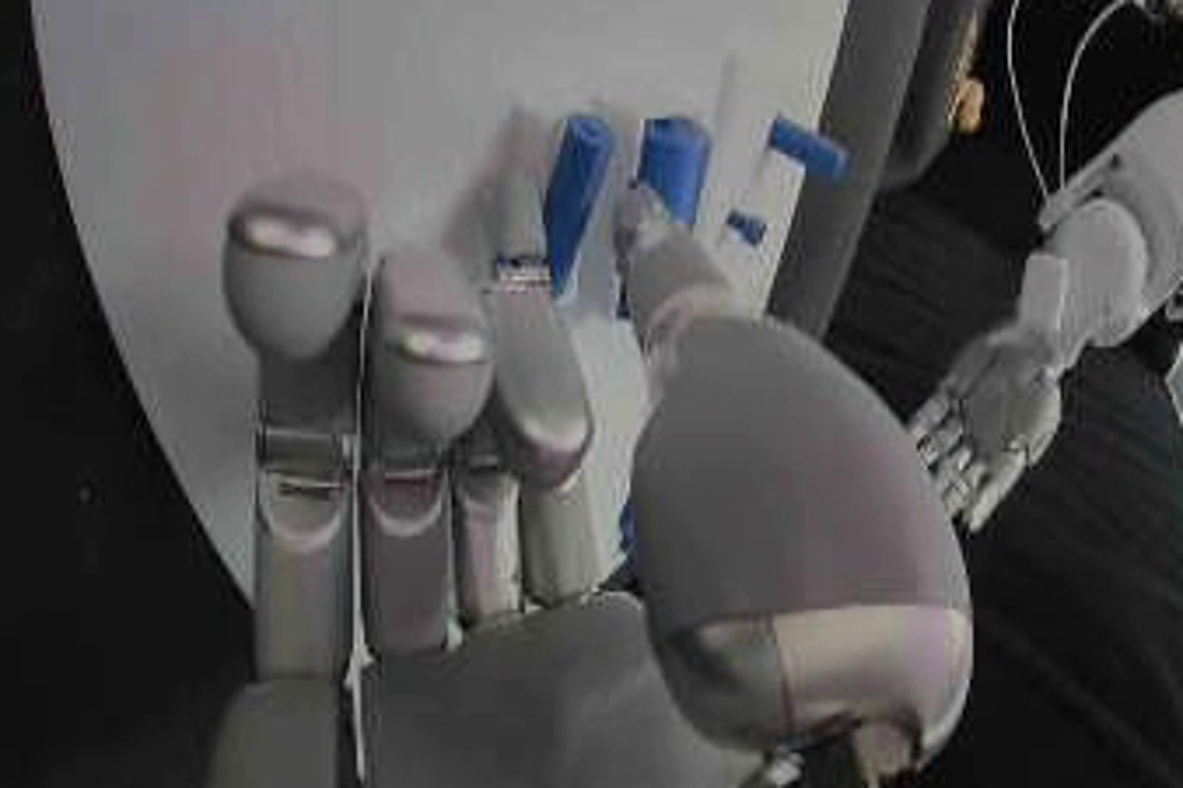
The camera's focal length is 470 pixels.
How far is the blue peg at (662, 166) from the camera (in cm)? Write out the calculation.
Real span: about 2.4 cm
Edges: (637, 161), (706, 175)
Span in the image = sqrt((706 - 637)^2 + (175 - 161)^2) = 70 px
Distance = focal length * real span / span in the image = 470 * 2.4 / 70 = 16.1 cm
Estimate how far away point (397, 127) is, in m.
0.11
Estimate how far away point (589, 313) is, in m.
0.21
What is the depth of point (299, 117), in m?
0.09
